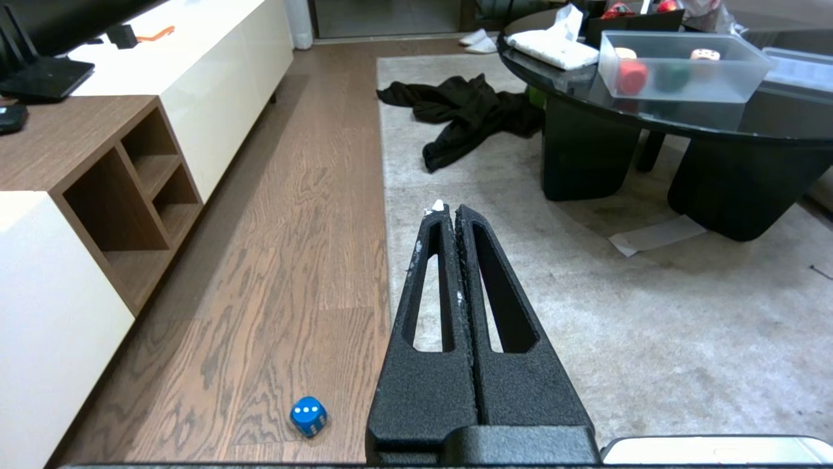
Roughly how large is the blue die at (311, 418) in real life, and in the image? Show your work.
Physical size ≈ 6.7 cm
Endpoints: (295, 403), (322, 429)
Size in pixels = √((322 − 295)² + (429 − 403)²) = 37 px
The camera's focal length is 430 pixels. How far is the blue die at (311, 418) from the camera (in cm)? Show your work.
Depth = focal length × physical size / size in pixels = 430 × 6.7 / 37 = 77.9 cm
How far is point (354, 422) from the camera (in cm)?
76.2
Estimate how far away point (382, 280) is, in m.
1.031
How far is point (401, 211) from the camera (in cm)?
123.2
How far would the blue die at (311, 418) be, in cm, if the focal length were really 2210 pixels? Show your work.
Depth = focal length × physical size / size in pixels = 2210 × 6.7 / 37 = 400.2 cm
